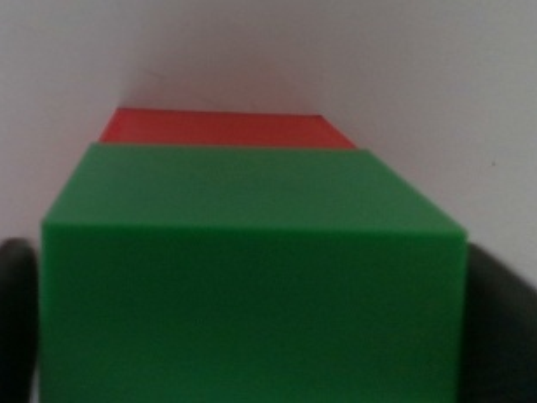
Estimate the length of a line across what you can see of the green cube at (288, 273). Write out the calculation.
Physical span ≈ 4.6 cm
Edges: (42, 273), (464, 273)
Span in pixels = 464 - 42 = 422 px
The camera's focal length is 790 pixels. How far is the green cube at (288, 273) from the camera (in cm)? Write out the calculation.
Depth = focal length * physical span / span in pixels = 790 * 4.6 / 422 = 8.6 cm
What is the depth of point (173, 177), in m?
0.108
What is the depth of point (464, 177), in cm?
18.4
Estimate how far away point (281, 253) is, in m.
0.084
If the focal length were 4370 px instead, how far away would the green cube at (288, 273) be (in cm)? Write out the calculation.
Depth = focal length * physical span / span in pixels = 4370 * 4.6 / 422 = 47.6 cm
